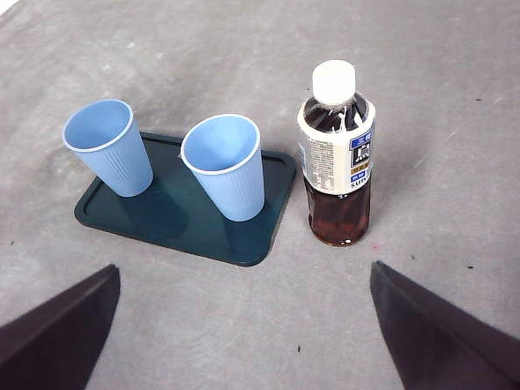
Say the tray at (172, 214) is blown rightward. Does it drift toward the edge or the middle of the image?
Answer:
the middle
A hand reaching in from which edge of the photo is more likely to knock the tray at (172, 214), right or left?
Answer:
left
